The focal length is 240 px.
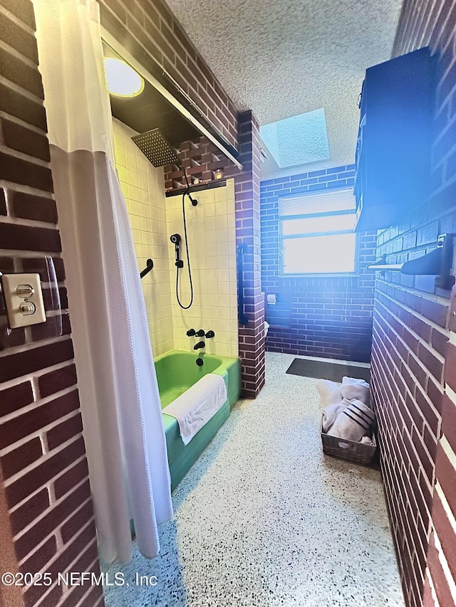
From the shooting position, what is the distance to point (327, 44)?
1431 millimetres

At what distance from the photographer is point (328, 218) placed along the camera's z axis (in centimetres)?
311

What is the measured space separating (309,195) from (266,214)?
60cm

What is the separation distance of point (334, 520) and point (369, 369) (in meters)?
1.99

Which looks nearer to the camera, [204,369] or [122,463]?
[122,463]

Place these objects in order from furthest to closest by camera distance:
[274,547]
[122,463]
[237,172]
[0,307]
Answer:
[237,172] > [274,547] > [122,463] > [0,307]

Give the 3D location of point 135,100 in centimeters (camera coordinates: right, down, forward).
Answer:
(-59, -129, 152)

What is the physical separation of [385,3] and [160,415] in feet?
7.43

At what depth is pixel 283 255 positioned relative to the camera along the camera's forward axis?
344 cm

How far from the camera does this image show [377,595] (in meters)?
0.92

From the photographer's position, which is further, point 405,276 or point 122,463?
point 405,276

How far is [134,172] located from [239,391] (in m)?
2.15

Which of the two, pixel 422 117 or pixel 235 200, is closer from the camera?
pixel 422 117

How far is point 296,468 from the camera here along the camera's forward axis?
1.50 meters

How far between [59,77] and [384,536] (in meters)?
2.15

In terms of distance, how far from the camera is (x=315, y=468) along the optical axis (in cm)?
150

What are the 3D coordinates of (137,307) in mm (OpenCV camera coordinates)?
(-336, 13, 889)

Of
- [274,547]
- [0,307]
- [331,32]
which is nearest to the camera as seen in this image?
[0,307]

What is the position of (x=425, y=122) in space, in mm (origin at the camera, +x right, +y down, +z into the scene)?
(707, -652, 861)

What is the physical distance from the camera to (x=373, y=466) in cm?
151

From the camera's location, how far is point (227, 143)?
71.0 inches

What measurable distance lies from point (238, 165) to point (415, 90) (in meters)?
1.34

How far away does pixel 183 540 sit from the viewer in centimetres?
113
